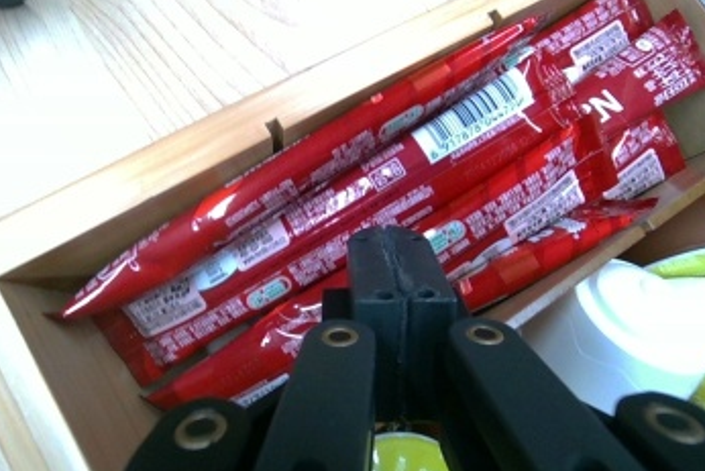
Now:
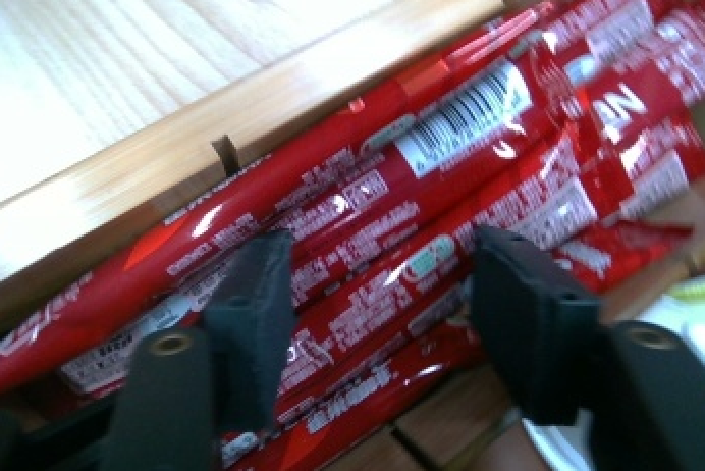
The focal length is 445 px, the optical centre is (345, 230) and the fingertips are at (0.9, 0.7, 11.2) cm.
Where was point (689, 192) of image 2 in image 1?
[664, 183]
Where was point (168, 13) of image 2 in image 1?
[219, 36]
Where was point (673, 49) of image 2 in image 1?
[648, 61]
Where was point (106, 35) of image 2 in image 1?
[169, 54]
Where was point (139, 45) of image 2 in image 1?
[194, 62]
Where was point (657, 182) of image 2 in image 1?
[636, 175]
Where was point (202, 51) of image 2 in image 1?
[245, 66]
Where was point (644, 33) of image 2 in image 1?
[623, 48]
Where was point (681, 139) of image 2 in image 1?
[657, 138]
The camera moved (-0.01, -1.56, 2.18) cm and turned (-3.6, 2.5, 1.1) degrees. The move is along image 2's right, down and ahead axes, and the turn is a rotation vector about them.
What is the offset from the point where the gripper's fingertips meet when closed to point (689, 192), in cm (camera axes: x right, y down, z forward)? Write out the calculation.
Same point in image 1: (664, 183)
Lens distortion: small
With the camera's turn undone = (664, 183) rotated by (3.6, -2.5, -1.1) degrees = (637, 150)
Shift in x = 637 - 689 = -52 px
Pixels from centre = 637 - 345 = 292 px
Depth = (focal length * move right - pixels from centre * move ahead) / shift = (445 * (-0.01) - 292 * 2.18) / (-52) = (-4.45 - 636.56) / (-52) = -641.01 / (-52) = 12.3 cm
Right of the camera = (x - centre x) * depth / focal length = (689 - 345) * 12.3 / 445 = 9.5 cm
Down from the camera = (y - centre y) * depth / focal length = (192 - 230) * 12.3 / 445 = -1.1 cm
Offset = (right, down, depth) - fingertips = (9.5, -1.1, 12.3) - (0.9, 0.7, 11.2) = (8.6, -1.8, 1.1) cm
Between the fingers? no
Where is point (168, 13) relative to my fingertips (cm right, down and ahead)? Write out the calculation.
Same point in image 1: (219, 36)
Lens distortion: small
With the camera's turn undone = (219, 36) rotated by (3.6, -2.5, -1.1) degrees = (189, 2)
Shift in x = 189 - 168 = 21 px
Pixels from centre = 189 - 345 = -156 px
Depth = (focal length * move right - pixels from centre * move ahead) / shift = (445 * (-0.01) - (-156) * 2.18) / 21 = (-4.45 - (-340.08)) / 21 = 335.63 / 21 = 16.0 cm
Right of the camera ~ -6.5 cm
Down from the camera ~ -7.9 cm
Offset = (right, down, depth) - fingertips = (-6.5, -7.9, 16.0) - (0.9, 0.7, 11.2) = (-7.4, -8.6, 4.8) cm
Between the fingers? no
